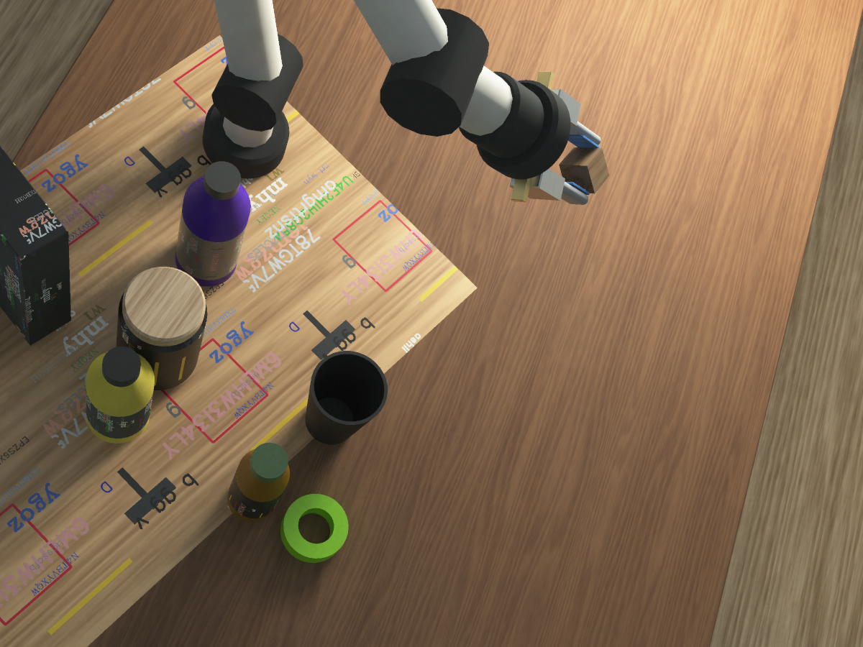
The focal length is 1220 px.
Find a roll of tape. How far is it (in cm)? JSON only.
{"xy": [320, 508], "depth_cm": 108.7}
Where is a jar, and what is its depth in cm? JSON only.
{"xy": [163, 323], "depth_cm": 100.7}
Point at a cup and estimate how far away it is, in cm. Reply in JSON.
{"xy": [344, 396], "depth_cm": 113.8}
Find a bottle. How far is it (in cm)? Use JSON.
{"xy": [119, 395], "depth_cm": 99.2}
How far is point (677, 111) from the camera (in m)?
1.386
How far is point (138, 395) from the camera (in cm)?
100.3
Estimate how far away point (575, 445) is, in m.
1.195
